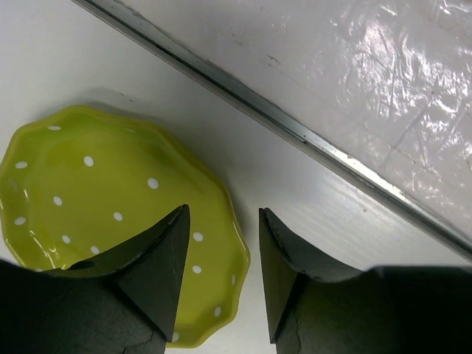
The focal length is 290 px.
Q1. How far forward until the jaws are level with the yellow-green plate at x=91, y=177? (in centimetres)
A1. Approximately 4.7 centimetres

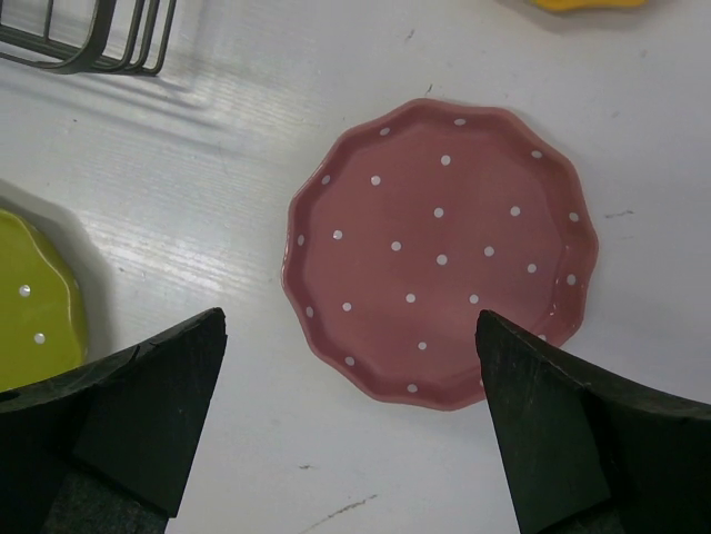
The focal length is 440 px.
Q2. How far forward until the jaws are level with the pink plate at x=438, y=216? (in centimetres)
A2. Approximately 12.5 centimetres

